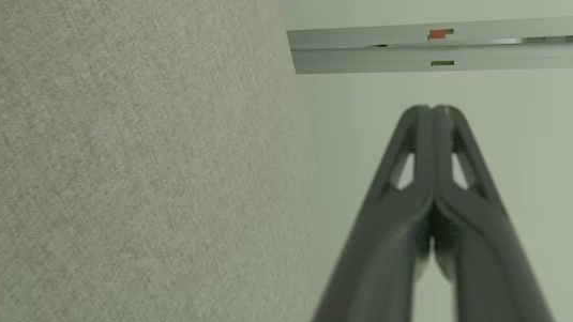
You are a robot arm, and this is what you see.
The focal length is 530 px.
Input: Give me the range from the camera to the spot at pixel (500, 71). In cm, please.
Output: 72.8cm
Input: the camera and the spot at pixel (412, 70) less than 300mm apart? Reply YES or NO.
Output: NO
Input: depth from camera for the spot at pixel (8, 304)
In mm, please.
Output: 197mm
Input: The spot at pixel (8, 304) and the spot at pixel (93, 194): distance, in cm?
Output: 4.8cm
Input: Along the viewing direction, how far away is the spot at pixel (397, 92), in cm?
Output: 79.5cm
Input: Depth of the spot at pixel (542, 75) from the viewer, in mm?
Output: 715mm
